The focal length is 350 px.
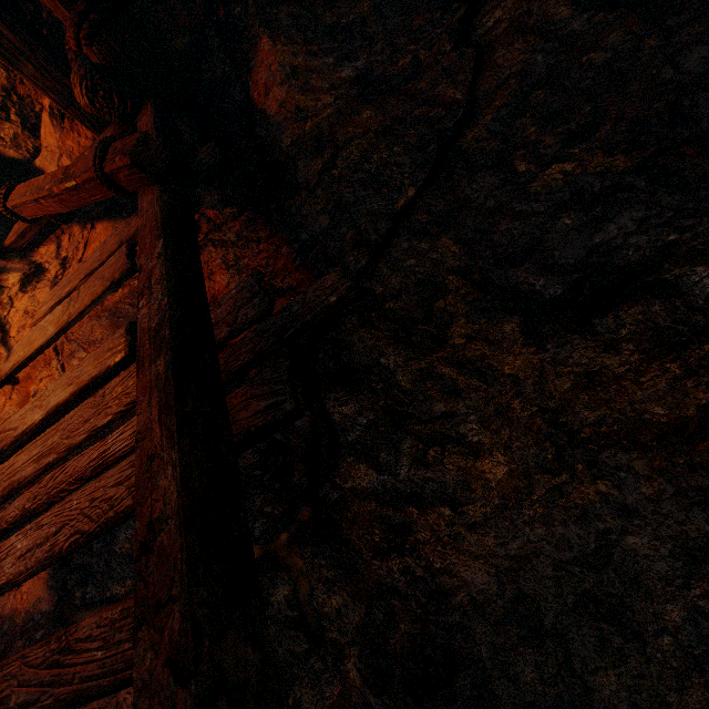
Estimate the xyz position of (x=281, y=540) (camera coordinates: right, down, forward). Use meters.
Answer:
(-0.36, 0.93, 1.78)

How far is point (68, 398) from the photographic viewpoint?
77.4 inches

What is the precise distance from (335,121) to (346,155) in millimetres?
281

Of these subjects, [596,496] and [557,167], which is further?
[557,167]

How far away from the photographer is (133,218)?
2.42 meters

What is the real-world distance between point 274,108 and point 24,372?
2.59 meters

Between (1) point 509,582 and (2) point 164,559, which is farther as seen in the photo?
(1) point 509,582

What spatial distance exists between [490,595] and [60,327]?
2904 millimetres

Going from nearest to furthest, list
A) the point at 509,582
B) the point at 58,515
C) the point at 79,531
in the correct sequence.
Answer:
the point at 509,582 < the point at 79,531 < the point at 58,515

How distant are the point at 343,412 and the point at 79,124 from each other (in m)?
3.08

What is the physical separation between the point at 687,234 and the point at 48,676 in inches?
110

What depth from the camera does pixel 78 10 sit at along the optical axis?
185 centimetres

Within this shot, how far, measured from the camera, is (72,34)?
6.34ft

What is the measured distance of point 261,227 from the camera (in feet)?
6.83

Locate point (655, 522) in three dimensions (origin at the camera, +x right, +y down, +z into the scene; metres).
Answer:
(1.02, 0.57, 1.20)

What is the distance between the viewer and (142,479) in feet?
3.33

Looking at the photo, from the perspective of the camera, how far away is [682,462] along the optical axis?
1.17 meters

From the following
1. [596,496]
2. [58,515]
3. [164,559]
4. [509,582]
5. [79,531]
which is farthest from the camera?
[58,515]

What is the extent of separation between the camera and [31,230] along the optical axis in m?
2.80

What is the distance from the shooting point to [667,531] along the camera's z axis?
1182mm

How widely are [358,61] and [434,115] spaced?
732 millimetres

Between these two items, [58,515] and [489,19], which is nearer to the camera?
[58,515]

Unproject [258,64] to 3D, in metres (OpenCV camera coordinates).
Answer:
(-0.59, -1.79, 2.19)
